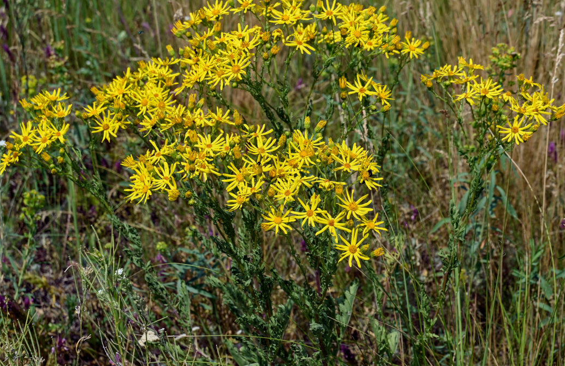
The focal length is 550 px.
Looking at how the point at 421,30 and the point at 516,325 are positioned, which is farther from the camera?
the point at 421,30

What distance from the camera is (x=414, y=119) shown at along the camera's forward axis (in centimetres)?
399

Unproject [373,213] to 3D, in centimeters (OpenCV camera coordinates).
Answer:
(50, 17, 299)

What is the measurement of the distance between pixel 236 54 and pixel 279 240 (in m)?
1.41

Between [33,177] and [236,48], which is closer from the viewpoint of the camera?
[236,48]

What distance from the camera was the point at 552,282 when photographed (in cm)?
266

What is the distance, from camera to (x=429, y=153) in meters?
3.52

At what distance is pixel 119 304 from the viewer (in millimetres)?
2046

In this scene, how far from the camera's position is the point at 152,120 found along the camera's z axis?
6.88 ft

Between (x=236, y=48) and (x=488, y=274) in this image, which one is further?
(x=488, y=274)

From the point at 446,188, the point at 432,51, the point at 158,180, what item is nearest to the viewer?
the point at 158,180

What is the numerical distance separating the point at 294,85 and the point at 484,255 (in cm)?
219

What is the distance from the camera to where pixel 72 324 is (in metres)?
2.92

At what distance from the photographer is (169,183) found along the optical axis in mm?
1932

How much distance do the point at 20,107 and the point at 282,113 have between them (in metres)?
2.77

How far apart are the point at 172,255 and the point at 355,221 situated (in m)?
1.10

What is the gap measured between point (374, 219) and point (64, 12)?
3837mm

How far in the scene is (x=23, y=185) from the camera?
12.3 ft

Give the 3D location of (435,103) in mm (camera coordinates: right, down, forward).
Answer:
(1082, -562, 3851)

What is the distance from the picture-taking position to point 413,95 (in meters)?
4.12

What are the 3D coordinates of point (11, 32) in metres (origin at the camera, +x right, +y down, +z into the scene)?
(-2.23, -1.24, 4.56)

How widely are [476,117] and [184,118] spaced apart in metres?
1.29

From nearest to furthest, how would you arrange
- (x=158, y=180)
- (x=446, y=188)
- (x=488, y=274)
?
1. (x=158, y=180)
2. (x=488, y=274)
3. (x=446, y=188)
